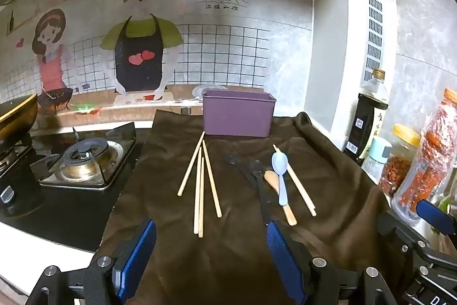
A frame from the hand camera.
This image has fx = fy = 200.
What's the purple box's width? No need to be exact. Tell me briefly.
About 7 inches across.

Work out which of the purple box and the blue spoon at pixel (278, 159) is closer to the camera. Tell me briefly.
Looks like the blue spoon.

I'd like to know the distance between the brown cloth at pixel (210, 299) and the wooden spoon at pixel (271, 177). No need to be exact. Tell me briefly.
Just about 10 inches.

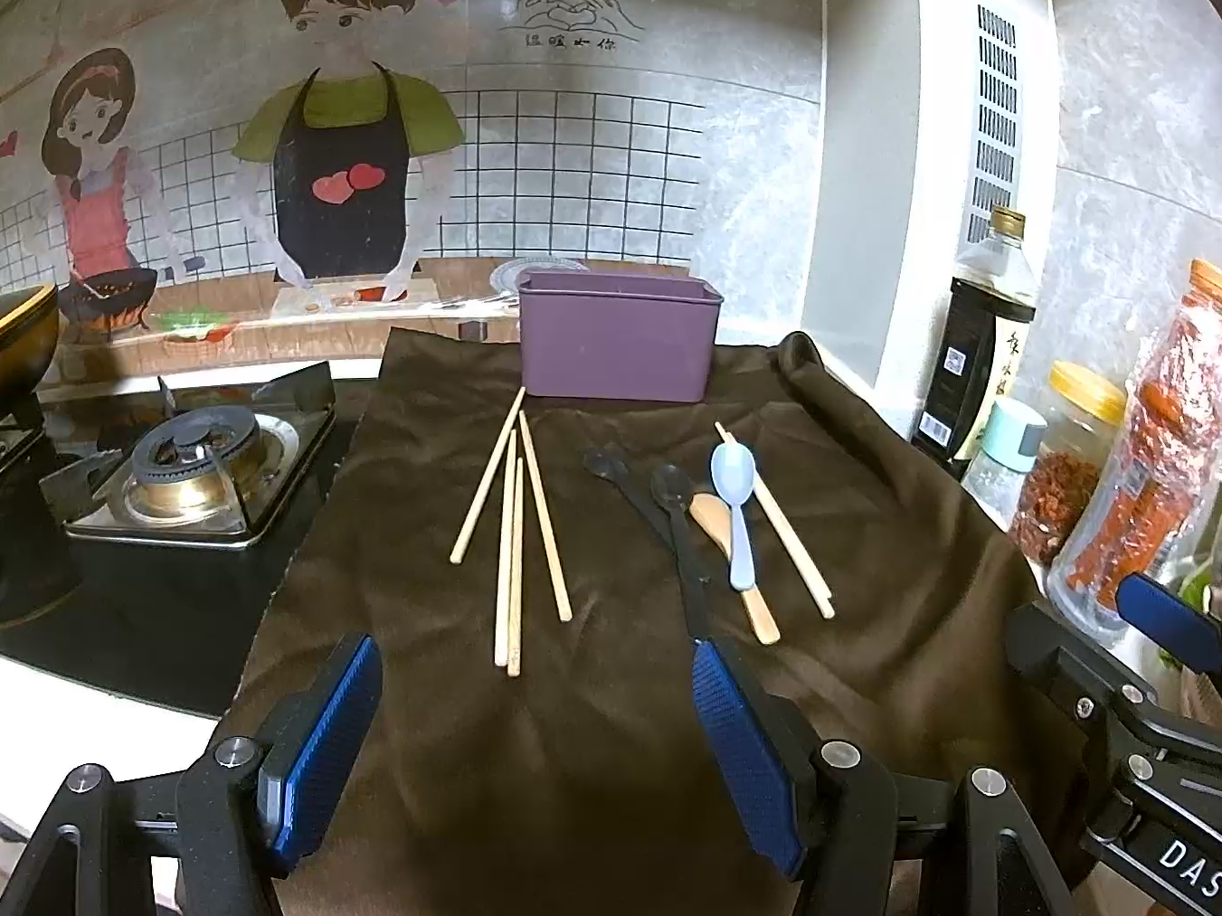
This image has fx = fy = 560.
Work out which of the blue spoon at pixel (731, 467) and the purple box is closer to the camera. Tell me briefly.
Looks like the blue spoon.

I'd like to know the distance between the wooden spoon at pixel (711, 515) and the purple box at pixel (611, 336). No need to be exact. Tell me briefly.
Just about 8 inches.

